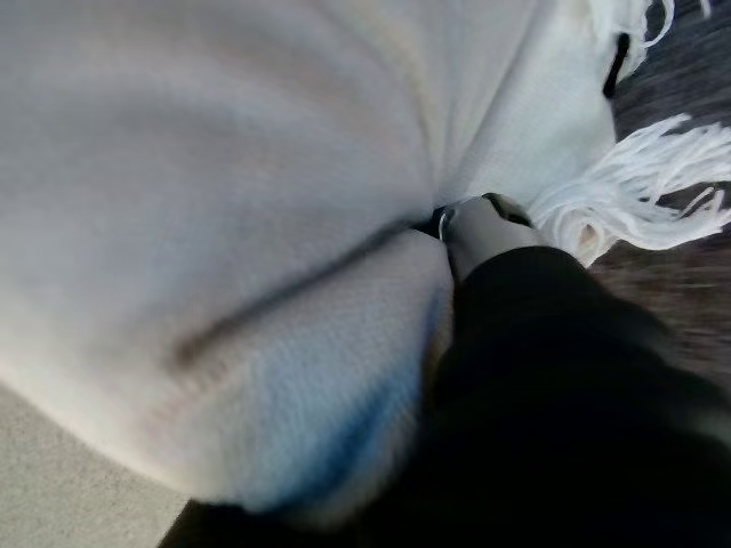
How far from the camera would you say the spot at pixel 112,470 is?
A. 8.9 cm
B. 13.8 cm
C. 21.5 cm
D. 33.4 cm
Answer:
D. 33.4 cm
